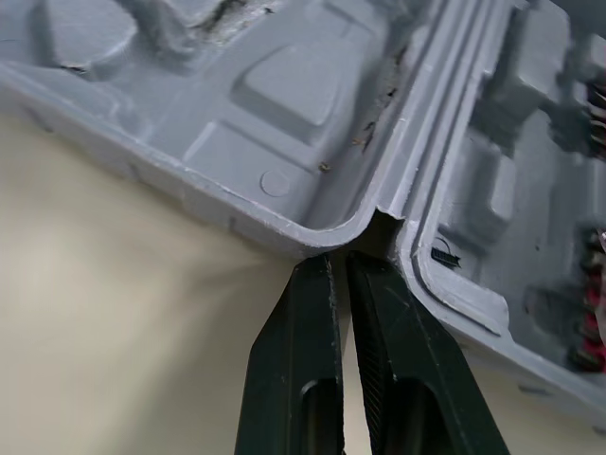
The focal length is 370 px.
Q1. From where the camera stands, is pixel x=442, y=76 or pixel x=425, y=293 closer? Answer in a sentence.
A1. Pixel x=425, y=293 is closer.

Q2. Is pixel x=556, y=308 nearer to the camera than pixel x=456, y=325, or the other way round? Tell me briefly.
A2. Looks like pixel x=456, y=325.

Q3. Give me the range from the camera to pixel x=588, y=363. Tell me briefly.
A3. Looks like 9.3 centimeters.

Q4. I want to know how far pixel x=294, y=136 is from the camera. Answer in a sentence.
A4. Its depth is about 10.6 centimeters.

Q5. Need depth of pixel x=365, y=175 from the camera. Tell me briefly.
A5. 8.7 centimeters, roughly.

